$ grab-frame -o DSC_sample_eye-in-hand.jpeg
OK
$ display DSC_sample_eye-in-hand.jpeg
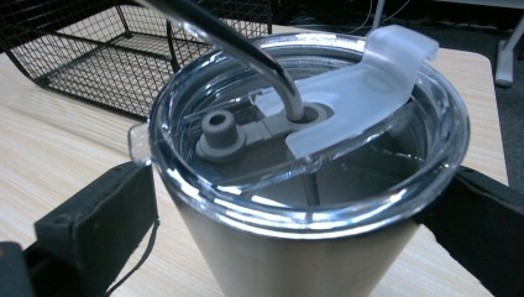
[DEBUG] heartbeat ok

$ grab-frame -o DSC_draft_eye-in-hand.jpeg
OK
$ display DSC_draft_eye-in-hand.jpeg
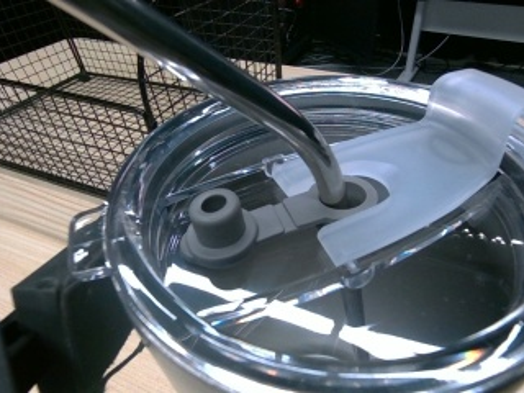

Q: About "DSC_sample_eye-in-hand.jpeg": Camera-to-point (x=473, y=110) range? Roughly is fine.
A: 12 in.
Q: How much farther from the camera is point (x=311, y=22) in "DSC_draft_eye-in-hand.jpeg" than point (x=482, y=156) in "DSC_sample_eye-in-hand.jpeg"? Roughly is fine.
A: 72 in.
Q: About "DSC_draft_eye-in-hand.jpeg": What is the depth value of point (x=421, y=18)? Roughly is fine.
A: 69 in.
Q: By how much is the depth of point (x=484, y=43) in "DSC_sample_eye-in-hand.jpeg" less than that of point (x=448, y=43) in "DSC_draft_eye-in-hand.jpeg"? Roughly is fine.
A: 11 in.
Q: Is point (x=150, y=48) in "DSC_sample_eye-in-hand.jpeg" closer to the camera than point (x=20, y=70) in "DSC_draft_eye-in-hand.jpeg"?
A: Yes.
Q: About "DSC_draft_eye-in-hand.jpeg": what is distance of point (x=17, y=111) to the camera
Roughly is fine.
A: 19 in.
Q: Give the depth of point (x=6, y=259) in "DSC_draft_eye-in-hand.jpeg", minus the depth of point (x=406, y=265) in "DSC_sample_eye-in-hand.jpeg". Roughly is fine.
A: 3 in.
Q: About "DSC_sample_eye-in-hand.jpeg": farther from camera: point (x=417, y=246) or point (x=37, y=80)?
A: Point (x=37, y=80).
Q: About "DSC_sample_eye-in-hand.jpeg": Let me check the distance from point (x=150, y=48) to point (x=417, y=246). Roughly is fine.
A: 20 in.
